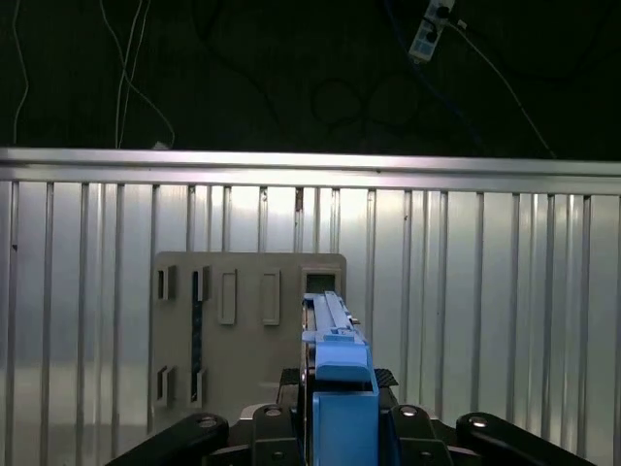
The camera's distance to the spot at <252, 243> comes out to 0.43 m.
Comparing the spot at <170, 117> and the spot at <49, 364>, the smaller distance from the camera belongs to the spot at <49, 364>.
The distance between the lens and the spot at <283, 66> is 1.26 m.
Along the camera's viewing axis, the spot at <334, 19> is 1.26 m out.
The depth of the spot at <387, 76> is 1.26 m.
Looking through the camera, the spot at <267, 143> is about 1.27 m away.
